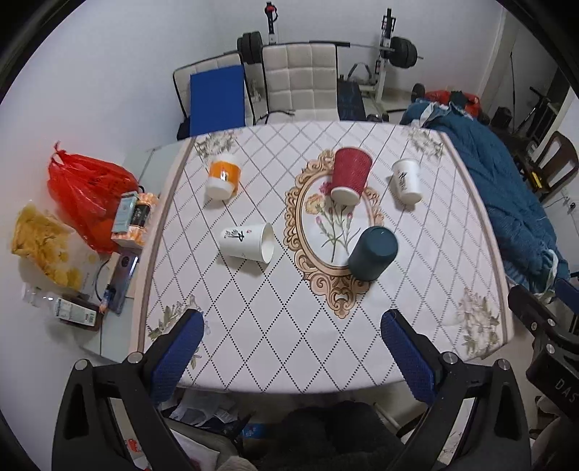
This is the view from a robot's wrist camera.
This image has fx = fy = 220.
Input: Which one's nearer, the teal cup at (373, 253) or pixel (305, 298)?
Output: the teal cup at (373, 253)
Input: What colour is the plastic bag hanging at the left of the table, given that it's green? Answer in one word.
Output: Red
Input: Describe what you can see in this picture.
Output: Several paper cups, some lying on their sides, are spread over a table with a white diamond-patterned cover, with black gripper parts at the lower edges and gym weights in the background.
Input: camera distance: pixel (347, 289) less than pixel (286, 386)? Return a boolean.
Output: false
Input: What's the z-distance of pixel (182, 287) from the camera? Round it. Don't use digits.
Output: forty-one centimetres
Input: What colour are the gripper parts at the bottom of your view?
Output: They are black.
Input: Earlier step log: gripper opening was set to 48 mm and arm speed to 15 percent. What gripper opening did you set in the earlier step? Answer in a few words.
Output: 48 mm
